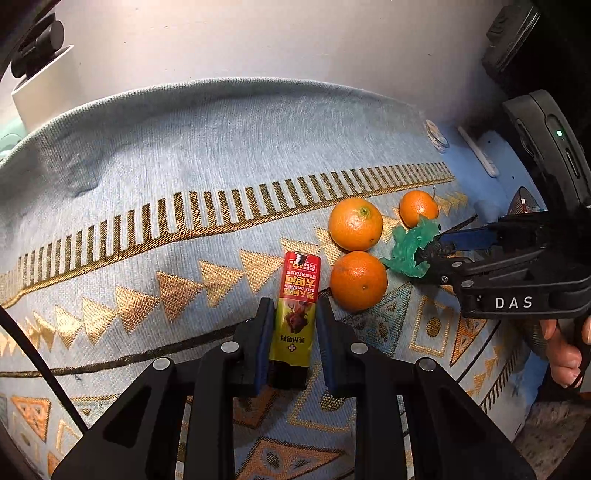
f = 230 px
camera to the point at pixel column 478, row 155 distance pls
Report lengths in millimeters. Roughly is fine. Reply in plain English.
Roughly 321 millimetres.
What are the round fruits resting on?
A patterned cloth
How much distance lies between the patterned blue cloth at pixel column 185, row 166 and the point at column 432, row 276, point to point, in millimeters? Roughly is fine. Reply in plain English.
Estimated: 181 millimetres.
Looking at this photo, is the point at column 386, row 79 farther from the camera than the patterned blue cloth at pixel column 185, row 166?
yes
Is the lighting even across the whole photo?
No, the middle is brightly lit while some edges and corners are dark.
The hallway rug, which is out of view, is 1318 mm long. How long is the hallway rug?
1318 mm
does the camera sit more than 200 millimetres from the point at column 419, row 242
no
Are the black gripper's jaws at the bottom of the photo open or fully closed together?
Open
